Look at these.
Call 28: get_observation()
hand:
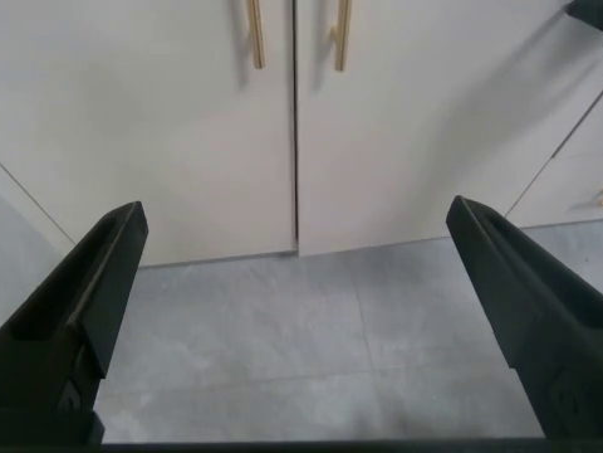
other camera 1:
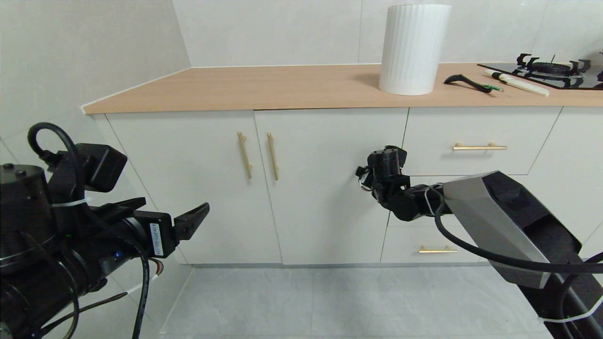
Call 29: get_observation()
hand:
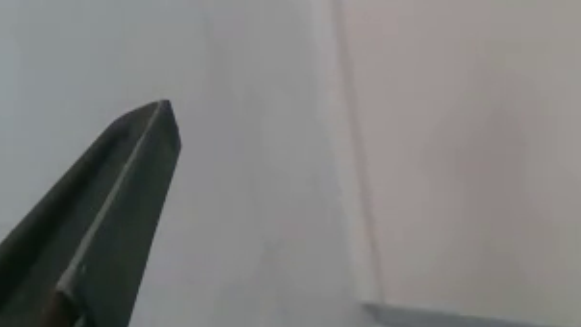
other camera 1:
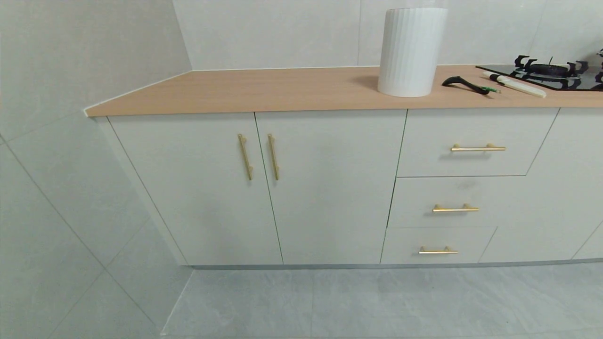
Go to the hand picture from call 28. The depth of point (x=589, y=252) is 100 centimeters.
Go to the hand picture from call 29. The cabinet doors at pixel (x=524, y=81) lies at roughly 68 centimeters from the camera.
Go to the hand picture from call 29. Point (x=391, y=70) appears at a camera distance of 74 centimeters.
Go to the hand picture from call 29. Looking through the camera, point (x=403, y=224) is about 86 centimeters away.
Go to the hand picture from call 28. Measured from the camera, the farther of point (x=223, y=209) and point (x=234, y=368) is point (x=234, y=368).
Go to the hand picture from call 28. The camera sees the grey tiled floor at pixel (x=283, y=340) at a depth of 84 centimeters.
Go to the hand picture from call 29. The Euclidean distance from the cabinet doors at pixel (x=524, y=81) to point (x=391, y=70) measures 16 centimeters.
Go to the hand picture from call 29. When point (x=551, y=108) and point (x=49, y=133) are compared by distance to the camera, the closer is point (x=49, y=133).
